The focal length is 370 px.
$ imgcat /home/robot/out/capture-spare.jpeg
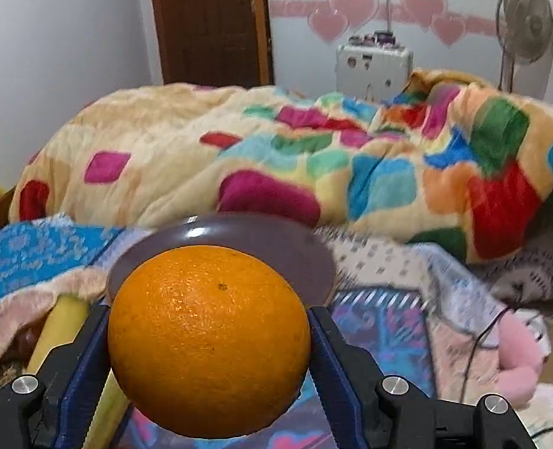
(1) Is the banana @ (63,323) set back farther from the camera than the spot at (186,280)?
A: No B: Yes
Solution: B
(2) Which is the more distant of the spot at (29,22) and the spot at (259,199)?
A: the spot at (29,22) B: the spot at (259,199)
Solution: A
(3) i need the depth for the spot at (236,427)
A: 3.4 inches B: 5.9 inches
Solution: A
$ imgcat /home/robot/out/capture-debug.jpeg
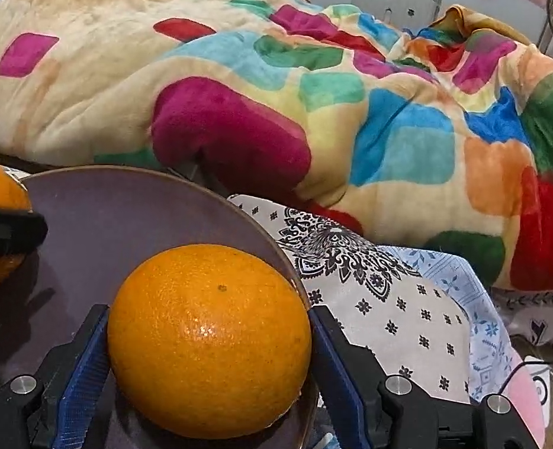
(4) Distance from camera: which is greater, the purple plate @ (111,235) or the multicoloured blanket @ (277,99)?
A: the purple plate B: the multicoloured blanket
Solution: B
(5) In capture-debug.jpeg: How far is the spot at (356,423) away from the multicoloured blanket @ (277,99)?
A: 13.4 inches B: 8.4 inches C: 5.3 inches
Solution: A
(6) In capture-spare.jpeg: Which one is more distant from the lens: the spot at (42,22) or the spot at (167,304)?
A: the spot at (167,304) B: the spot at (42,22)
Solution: B
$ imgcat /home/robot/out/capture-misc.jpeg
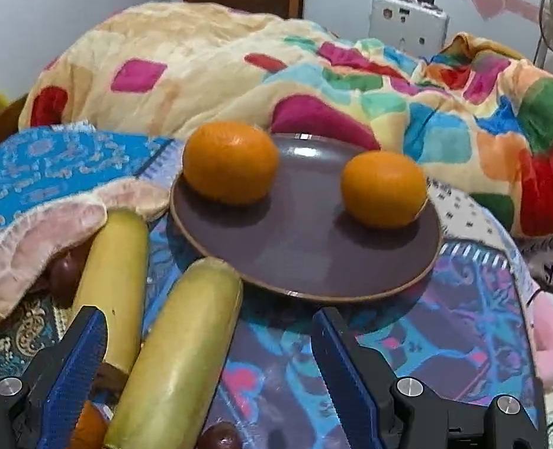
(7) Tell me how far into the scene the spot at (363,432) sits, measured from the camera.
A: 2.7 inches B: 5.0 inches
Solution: A
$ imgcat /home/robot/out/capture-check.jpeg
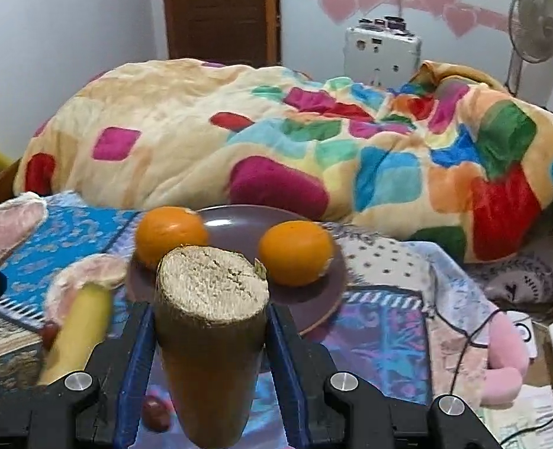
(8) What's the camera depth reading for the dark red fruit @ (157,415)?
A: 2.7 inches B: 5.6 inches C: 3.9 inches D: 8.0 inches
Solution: D
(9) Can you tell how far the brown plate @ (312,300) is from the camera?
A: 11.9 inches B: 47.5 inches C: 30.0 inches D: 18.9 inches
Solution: A
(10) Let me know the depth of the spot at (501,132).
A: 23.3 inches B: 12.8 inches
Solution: A
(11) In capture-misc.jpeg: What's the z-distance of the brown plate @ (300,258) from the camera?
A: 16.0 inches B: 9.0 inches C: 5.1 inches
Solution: B
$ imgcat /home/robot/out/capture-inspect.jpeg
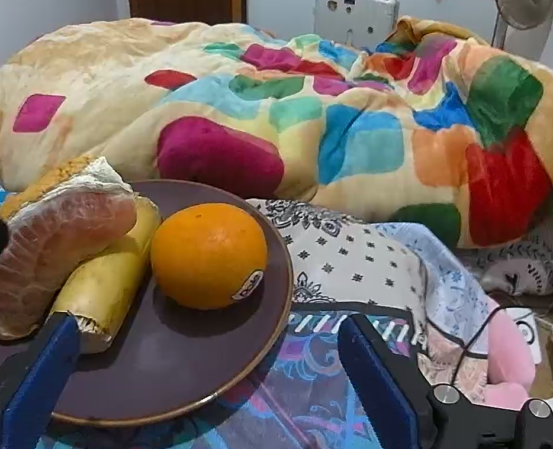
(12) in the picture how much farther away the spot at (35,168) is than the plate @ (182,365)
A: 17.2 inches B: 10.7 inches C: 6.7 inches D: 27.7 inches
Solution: B
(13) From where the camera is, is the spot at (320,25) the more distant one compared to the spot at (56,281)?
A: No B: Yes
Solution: B
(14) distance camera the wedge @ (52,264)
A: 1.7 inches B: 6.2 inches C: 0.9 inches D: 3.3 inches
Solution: B
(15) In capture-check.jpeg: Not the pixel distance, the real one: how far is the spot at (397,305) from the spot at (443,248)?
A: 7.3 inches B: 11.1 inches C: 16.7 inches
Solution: B
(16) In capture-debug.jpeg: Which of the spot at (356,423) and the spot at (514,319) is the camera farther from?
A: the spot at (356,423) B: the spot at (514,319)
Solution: B
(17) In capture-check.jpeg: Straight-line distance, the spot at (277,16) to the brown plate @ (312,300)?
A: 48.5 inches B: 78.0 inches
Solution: B
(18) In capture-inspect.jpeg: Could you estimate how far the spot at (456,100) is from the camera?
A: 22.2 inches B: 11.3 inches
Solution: A
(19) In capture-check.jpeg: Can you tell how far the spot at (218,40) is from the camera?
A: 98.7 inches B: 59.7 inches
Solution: A
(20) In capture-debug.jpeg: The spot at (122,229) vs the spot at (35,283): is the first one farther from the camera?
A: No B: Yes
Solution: B
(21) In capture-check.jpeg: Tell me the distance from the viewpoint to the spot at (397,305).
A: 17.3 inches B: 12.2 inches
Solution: B
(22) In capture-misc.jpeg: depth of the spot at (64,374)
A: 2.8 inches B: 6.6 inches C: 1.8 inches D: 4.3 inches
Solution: A
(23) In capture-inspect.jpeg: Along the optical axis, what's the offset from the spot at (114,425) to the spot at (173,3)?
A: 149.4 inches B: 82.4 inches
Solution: B
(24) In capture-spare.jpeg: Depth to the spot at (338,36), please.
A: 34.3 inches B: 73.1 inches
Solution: B
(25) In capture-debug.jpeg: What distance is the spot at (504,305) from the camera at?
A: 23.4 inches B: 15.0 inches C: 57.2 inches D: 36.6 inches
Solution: B
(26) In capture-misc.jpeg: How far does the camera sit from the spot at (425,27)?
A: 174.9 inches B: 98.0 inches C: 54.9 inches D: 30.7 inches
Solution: C
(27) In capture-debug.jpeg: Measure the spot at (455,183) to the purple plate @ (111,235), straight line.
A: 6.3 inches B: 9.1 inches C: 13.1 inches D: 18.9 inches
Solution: C
